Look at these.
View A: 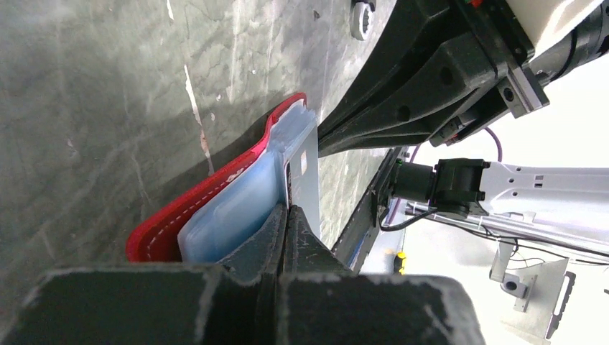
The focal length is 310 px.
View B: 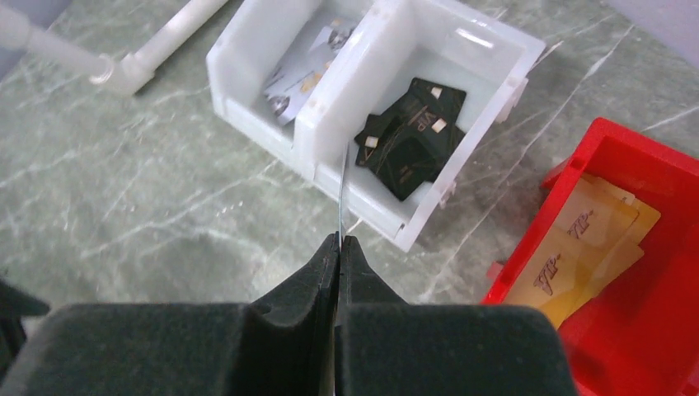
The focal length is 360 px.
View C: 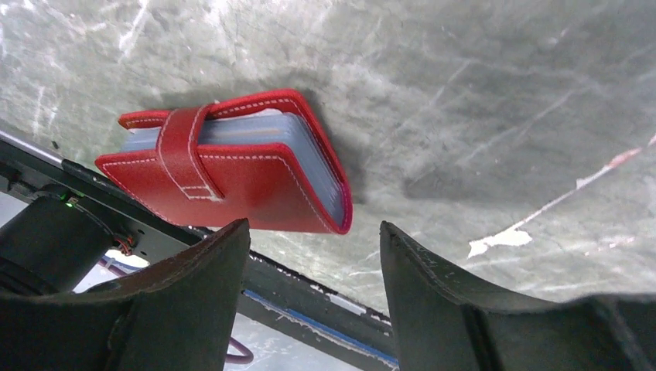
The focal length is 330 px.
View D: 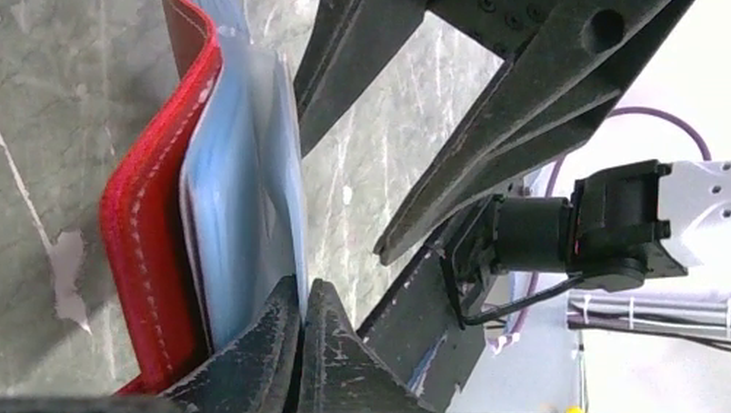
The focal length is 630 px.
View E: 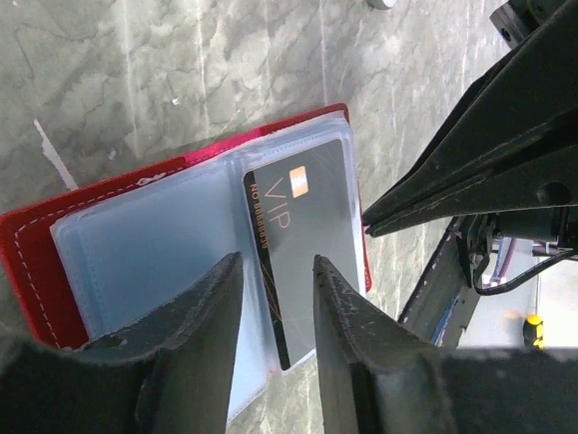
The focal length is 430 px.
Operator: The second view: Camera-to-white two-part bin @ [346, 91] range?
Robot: Roughly 28.8 cm.
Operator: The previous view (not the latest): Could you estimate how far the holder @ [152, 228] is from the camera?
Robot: Roughly 10.6 cm.
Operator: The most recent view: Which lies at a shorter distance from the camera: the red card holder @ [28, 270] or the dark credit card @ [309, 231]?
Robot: The red card holder.
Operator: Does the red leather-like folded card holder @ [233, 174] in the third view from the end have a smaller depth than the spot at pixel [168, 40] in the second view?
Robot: Yes.
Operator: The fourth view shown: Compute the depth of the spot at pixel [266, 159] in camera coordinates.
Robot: Roughly 13.5 cm.
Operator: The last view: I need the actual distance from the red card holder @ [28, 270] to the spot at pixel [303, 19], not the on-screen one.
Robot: Roughly 14.9 cm.
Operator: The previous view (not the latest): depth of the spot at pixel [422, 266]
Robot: Roughly 43.4 cm.
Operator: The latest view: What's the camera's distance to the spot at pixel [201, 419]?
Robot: Roughly 8.6 cm.
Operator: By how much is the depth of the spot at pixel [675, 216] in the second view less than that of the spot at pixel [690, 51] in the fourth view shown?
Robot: 40.7 cm.
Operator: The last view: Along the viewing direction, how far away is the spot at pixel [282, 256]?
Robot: Roughly 16.6 cm.
